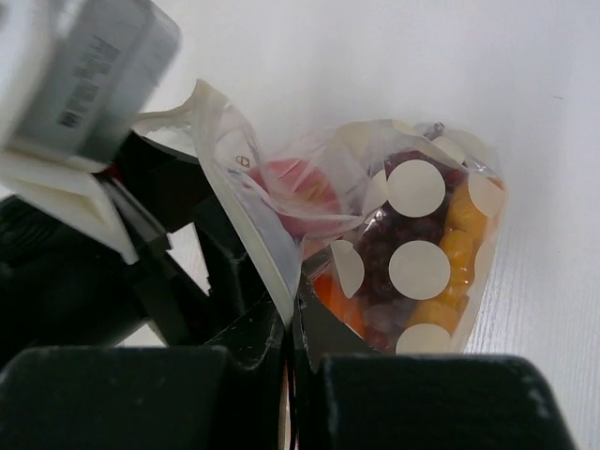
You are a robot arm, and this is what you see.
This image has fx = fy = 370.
Input: Does pixel (255, 69) appear closer to the camera than pixel (139, 282) in this picture?
A) No
B) Yes
Output: A
Input: Let me know the depth of pixel (178, 79).
A) 870mm
B) 338mm
C) 542mm
Output: B
Input: How far away does pixel (210, 22) sit from the point where this was shot?
A) 668mm
B) 1335mm
C) 334mm
D) 2669mm
Output: C
